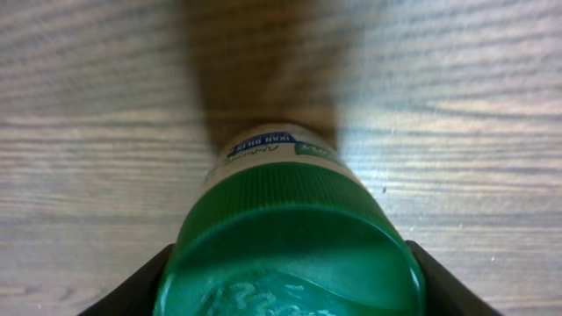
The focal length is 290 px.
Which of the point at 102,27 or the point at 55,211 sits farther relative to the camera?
the point at 55,211

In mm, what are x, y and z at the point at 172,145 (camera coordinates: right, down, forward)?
(-57, -7, 149)

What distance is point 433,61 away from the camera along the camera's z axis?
0.116 metres

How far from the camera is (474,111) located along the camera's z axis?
0.418ft

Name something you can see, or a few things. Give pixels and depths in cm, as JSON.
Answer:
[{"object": "green-capped bottle", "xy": [290, 237], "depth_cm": 6.7}]

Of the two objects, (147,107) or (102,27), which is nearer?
(102,27)

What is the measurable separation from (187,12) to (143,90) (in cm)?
4.3

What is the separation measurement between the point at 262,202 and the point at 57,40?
0.121 metres

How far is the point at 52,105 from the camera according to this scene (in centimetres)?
13.9

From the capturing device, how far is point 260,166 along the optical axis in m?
0.086

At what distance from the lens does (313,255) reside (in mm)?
68

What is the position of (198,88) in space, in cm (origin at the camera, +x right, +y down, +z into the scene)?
(-3.8, -3.2, 12.9)

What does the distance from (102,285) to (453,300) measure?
0.275 meters

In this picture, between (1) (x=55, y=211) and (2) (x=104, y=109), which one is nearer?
(2) (x=104, y=109)

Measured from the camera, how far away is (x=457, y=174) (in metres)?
0.149

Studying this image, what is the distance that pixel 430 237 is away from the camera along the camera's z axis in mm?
180

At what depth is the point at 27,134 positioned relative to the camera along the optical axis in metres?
0.151
